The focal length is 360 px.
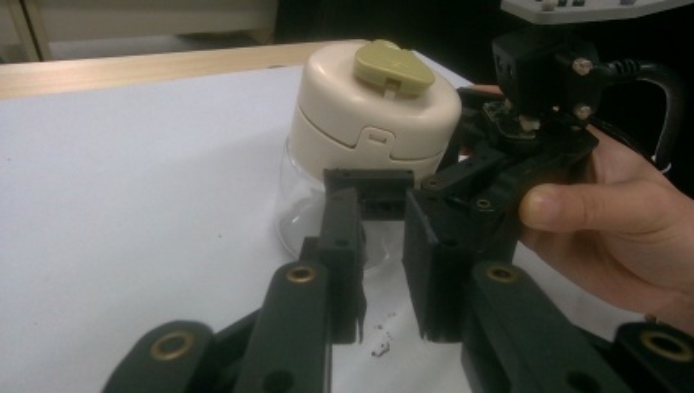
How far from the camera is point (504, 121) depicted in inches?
6.76

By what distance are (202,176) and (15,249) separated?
105mm

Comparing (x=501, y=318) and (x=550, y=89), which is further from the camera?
(x=550, y=89)

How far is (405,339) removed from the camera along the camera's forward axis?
197 mm

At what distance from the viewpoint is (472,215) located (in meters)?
0.13

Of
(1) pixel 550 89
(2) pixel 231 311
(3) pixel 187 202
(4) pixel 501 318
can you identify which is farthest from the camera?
(3) pixel 187 202

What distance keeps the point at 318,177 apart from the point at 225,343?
109mm

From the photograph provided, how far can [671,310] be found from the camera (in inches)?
6.97

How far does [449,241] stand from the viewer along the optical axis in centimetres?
7.9

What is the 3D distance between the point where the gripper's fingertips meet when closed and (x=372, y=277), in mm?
118

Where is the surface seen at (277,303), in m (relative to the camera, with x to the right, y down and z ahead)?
(-0.012, 0.019, 0.063)

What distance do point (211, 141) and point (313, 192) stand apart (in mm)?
145

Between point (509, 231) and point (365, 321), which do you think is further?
point (365, 321)

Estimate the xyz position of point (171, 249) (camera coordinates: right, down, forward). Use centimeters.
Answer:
(-10.0, 3.0, 20.1)

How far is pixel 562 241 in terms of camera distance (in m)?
0.20

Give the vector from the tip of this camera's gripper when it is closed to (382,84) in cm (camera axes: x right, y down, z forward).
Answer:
(0.5, -5.3, 3.0)

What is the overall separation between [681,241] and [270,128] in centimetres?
27.8

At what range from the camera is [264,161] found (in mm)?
279

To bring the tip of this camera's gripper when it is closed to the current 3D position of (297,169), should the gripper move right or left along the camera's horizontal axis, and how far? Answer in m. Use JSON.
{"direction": "left", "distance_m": 0.034}

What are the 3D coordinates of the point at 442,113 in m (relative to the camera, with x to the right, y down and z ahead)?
(0.041, -0.036, 0.153)

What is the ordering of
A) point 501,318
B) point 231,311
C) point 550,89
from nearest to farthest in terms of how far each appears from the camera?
point 501,318, point 550,89, point 231,311

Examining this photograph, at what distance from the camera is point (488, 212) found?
130 millimetres

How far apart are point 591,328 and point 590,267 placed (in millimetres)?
77

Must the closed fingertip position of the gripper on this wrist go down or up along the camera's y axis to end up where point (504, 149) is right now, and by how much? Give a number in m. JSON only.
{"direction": "up", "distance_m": 0.029}

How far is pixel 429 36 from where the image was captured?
2.642 feet

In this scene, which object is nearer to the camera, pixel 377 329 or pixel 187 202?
pixel 377 329

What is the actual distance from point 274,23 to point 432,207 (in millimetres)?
1760
